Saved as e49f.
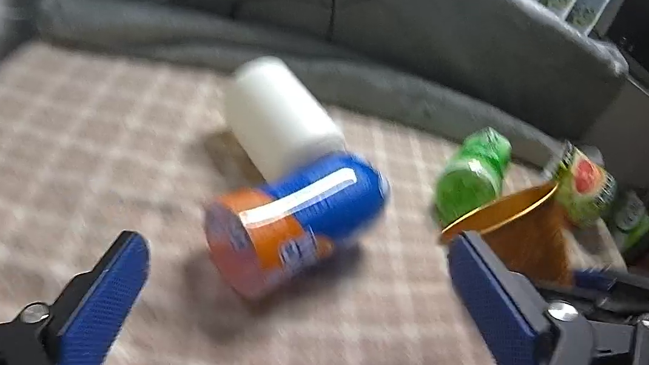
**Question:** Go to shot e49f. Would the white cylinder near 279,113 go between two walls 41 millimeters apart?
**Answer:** no

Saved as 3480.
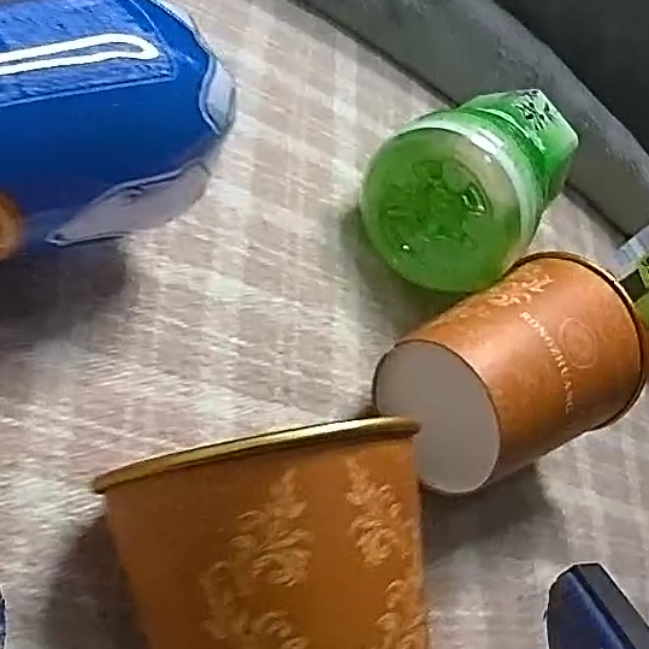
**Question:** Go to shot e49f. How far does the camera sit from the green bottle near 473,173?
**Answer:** Roughly 302 millimeters from the viewpoint.

